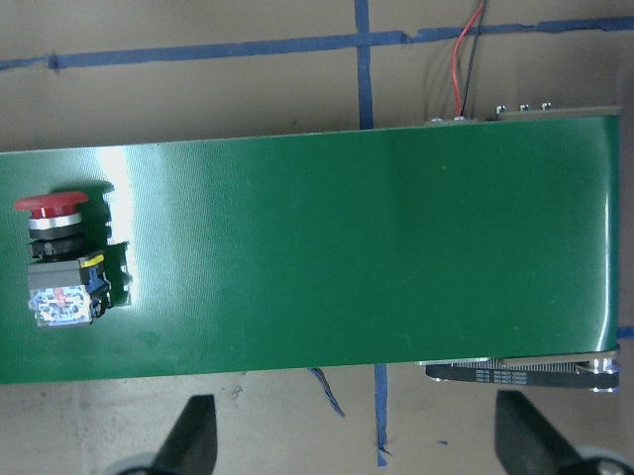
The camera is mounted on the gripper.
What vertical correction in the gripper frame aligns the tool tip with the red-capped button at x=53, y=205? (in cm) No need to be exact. It's 6 centimetres up in the gripper's frame.
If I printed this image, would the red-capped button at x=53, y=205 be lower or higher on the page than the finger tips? The red-capped button at x=53, y=205 is higher in the image.
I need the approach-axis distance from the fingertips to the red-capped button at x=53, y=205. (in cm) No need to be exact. Around 12 centimetres forward.
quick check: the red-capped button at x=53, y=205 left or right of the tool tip Confirmed: left.
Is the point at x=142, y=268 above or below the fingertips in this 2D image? The point at x=142, y=268 appears above the fingertips in the 2D image.
